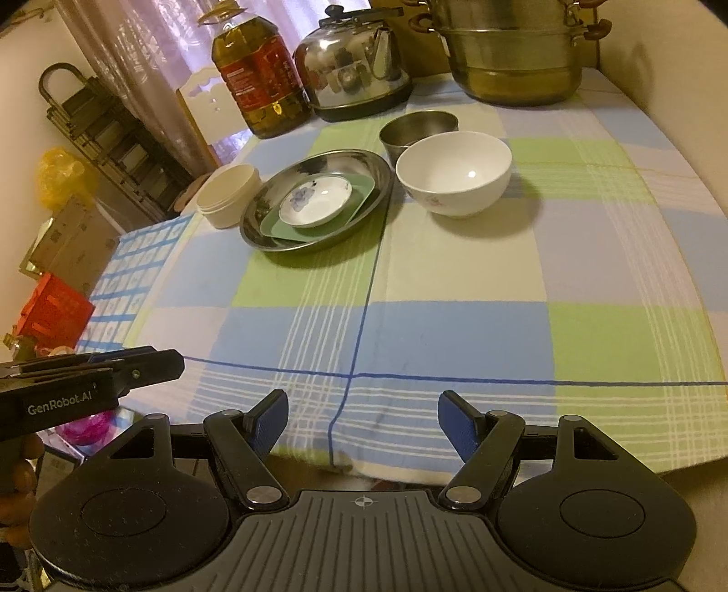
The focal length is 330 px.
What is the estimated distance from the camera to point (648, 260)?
0.247 meters

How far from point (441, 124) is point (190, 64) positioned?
1.790 m

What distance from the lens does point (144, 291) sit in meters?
1.045

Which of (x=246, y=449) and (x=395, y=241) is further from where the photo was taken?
(x=395, y=241)

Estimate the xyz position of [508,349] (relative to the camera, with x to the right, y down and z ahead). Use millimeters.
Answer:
(119, 28, 258)

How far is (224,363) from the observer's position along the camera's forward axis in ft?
1.155

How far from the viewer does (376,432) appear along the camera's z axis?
258mm

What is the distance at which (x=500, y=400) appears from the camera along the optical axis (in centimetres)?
23.8

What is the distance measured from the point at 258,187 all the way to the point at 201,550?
53.7cm

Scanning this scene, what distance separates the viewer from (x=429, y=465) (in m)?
0.230

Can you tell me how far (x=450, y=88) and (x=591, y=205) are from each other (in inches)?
17.33

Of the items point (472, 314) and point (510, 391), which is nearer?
point (510, 391)

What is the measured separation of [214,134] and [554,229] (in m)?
1.699

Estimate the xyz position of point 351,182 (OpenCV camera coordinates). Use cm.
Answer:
(-1.5, -18.6, 45.5)

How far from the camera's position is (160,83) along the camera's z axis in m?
1.428

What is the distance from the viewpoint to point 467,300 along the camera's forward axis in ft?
0.977

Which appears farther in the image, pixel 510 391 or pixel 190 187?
pixel 190 187

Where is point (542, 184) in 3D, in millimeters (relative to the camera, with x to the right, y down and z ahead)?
(218, -157, 348)

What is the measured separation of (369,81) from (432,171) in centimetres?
33.2

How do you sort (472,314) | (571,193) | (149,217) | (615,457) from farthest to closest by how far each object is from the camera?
(149,217)
(571,193)
(472,314)
(615,457)

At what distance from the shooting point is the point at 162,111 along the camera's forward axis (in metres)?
1.623

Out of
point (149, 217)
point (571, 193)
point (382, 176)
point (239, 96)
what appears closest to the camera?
point (571, 193)

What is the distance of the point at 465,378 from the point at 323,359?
13.2 centimetres
